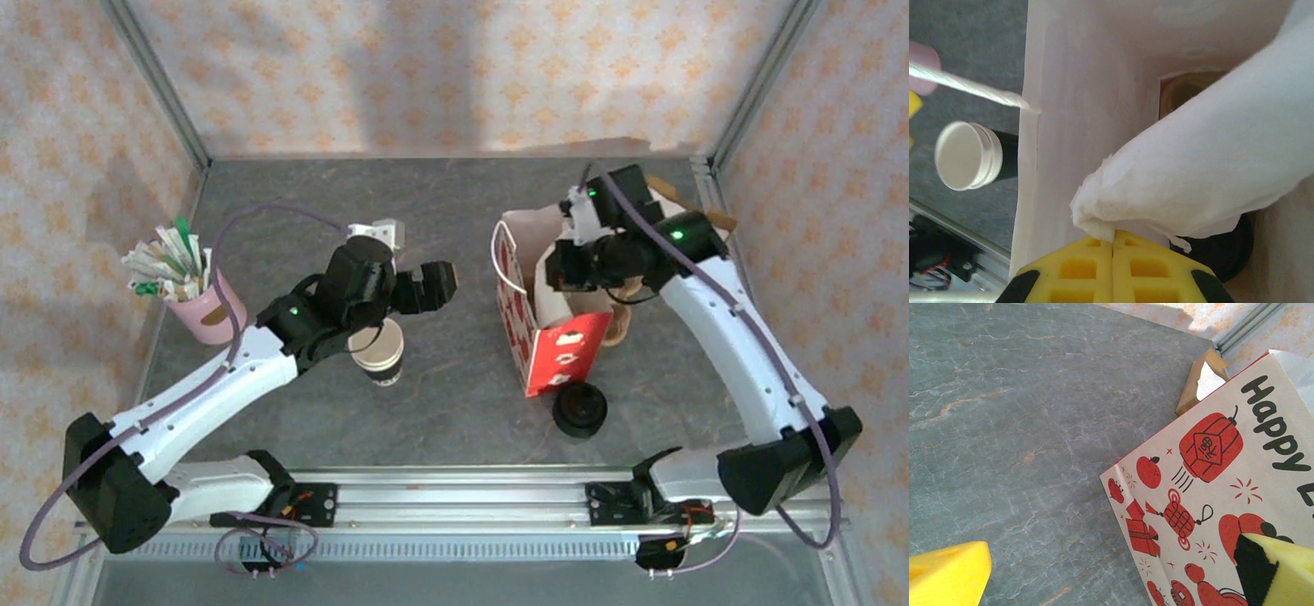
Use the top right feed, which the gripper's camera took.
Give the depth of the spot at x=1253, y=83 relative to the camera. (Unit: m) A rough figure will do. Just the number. 0.07
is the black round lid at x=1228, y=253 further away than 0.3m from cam No
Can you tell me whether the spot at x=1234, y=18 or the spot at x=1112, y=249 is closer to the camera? spot at x=1112, y=249
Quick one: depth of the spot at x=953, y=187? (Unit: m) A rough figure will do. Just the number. 0.31
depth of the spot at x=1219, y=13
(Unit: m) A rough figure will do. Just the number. 0.14
